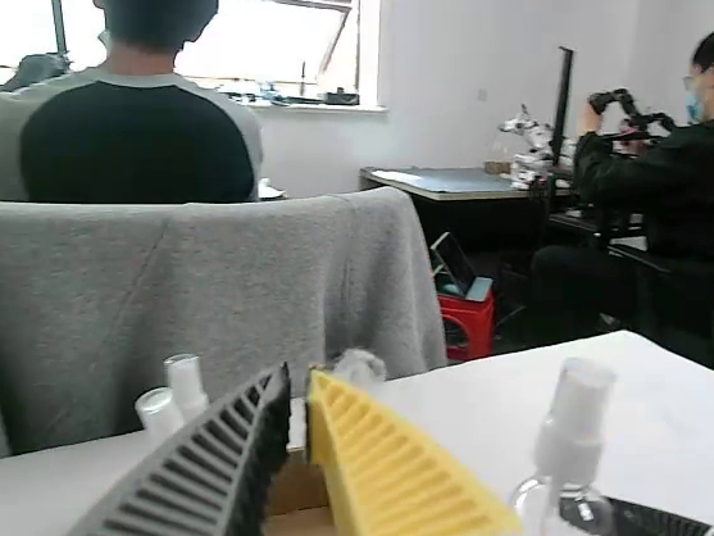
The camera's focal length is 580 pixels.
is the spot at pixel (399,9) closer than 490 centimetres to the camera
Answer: yes
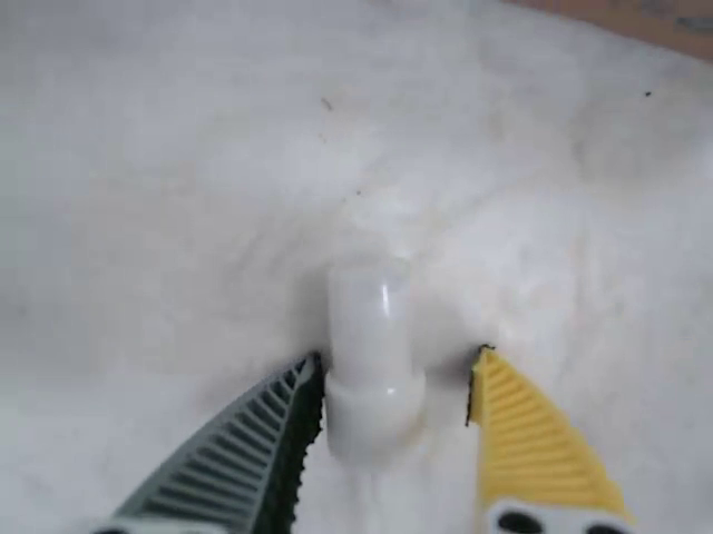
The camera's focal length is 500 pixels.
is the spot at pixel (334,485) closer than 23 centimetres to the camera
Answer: yes
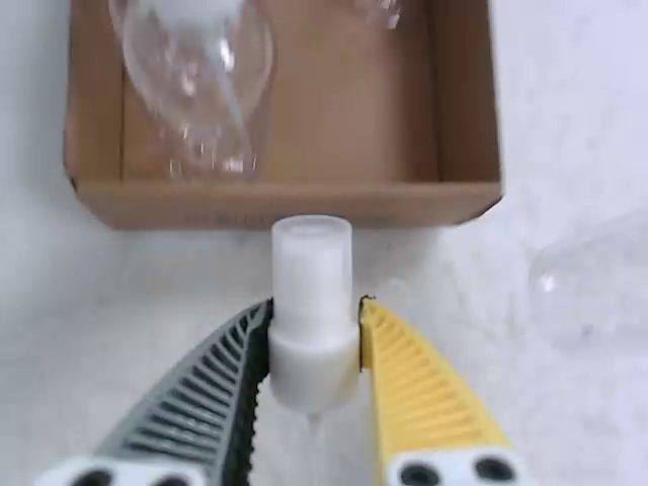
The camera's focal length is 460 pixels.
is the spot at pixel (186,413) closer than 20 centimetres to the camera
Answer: yes
